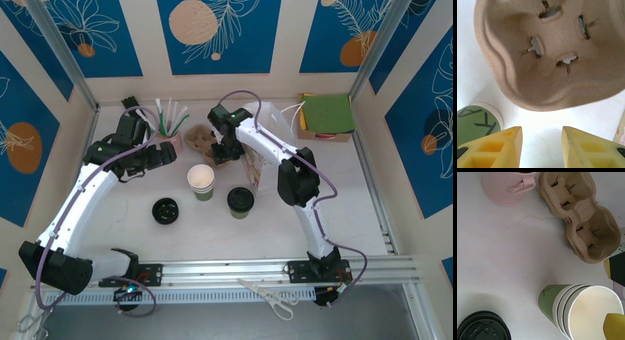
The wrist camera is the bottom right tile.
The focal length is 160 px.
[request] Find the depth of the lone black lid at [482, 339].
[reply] It's 26.5 centimetres away.
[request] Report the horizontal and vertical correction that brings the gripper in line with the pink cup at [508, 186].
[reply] Correction is 2.5 centimetres left and 7.5 centimetres up.
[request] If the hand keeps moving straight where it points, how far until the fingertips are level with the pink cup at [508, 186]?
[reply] Around 20.4 centimetres forward.
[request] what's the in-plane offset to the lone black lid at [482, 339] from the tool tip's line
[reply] Move 7.0 centimetres left and 16.0 centimetres down.
